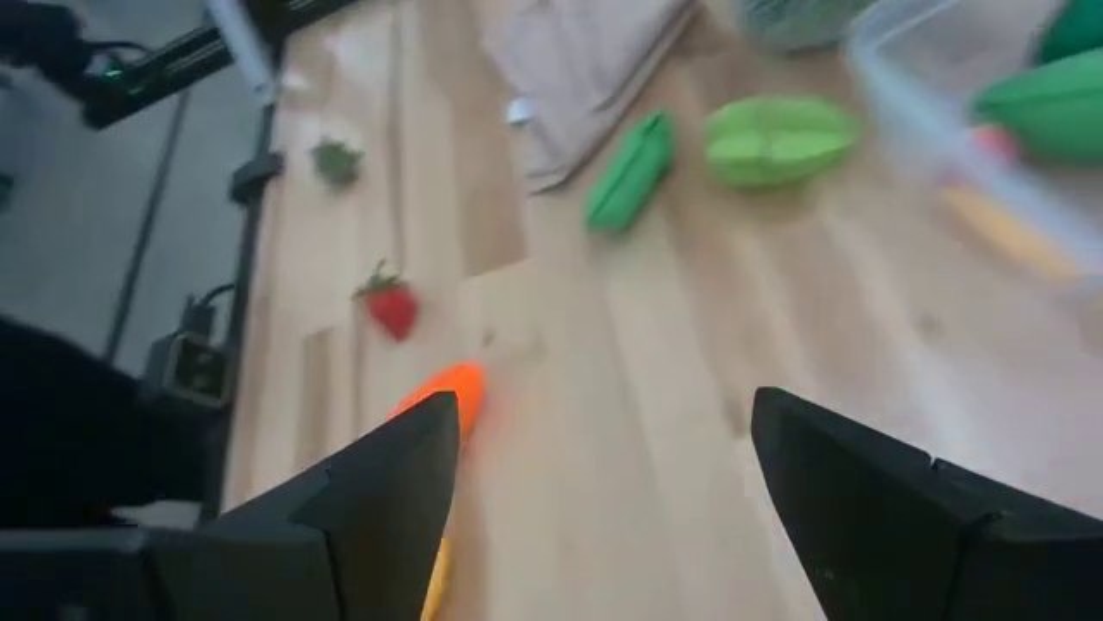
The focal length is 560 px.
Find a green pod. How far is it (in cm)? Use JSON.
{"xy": [641, 163], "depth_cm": 33.3}
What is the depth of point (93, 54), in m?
0.628
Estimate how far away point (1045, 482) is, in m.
0.223
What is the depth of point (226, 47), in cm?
61.6
